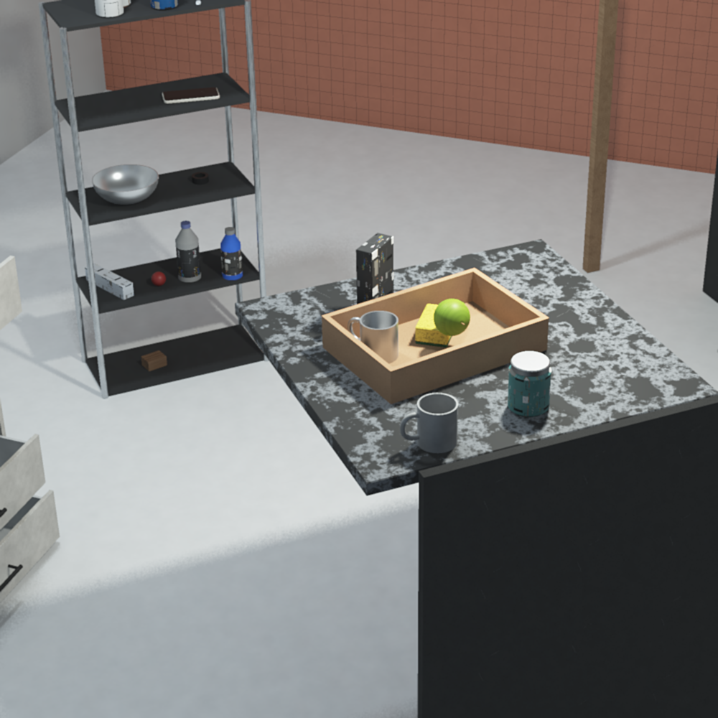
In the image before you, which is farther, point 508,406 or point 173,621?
point 173,621

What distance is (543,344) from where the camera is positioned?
128.22 inches

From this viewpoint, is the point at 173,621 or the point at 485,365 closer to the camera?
the point at 485,365

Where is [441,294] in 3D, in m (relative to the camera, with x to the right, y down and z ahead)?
(0.176, -0.138, 3.389)

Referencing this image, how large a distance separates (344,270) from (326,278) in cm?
8.8

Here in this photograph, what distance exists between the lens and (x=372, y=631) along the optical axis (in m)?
3.89

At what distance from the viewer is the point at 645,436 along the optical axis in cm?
271.2

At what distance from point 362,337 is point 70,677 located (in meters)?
1.18

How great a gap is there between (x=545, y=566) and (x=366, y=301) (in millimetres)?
800

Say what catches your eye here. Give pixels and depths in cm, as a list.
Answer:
- jar (529, 384): 301.1 cm
- mug (434, 423): 292.2 cm

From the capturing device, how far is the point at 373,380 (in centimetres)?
313.5

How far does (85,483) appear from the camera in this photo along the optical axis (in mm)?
4438

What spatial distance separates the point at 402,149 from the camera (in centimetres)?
638.3

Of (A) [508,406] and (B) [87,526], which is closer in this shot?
(A) [508,406]

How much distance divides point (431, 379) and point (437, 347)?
16.3 centimetres

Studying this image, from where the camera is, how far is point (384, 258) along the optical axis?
3.32 metres

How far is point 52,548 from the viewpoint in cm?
418.9

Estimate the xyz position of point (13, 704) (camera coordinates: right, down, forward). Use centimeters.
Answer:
(-79.7, 79.7, 368.6)
